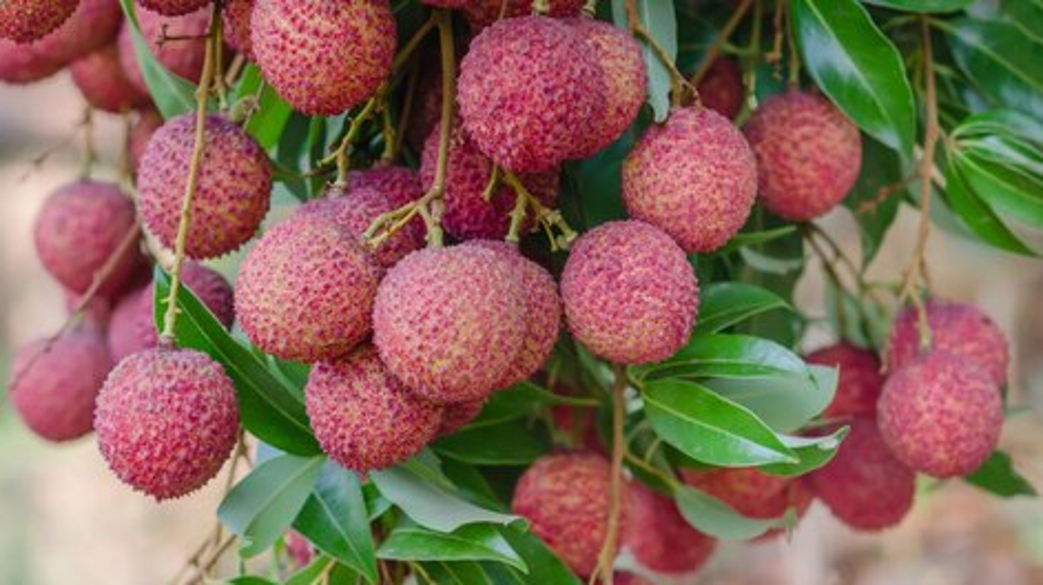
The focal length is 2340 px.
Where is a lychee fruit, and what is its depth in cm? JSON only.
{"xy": [448, 322], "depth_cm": 48.4}
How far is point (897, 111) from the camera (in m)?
0.582
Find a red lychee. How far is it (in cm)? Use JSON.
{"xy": [167, 422], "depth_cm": 51.1}
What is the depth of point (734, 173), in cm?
53.9
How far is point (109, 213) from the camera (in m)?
0.655
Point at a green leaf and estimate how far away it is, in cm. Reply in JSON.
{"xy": [244, 373], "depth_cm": 55.2}
